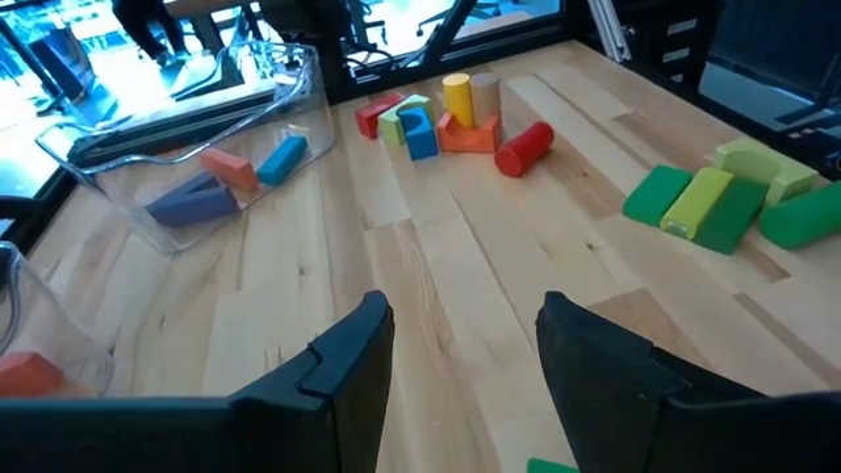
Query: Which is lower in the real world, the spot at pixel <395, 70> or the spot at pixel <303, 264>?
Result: spot at pixel <303, 264>
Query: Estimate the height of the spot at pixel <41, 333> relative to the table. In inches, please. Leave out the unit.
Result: 1.1
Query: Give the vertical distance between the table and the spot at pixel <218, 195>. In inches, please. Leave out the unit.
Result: 1.0
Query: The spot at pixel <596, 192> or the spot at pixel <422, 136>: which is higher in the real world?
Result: spot at pixel <422, 136>
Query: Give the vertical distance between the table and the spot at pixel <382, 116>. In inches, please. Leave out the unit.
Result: 1.1
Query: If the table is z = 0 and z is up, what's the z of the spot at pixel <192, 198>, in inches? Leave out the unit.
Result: 1.2
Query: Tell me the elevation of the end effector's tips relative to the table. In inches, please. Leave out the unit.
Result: 6.0
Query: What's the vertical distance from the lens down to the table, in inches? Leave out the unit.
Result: 9.5
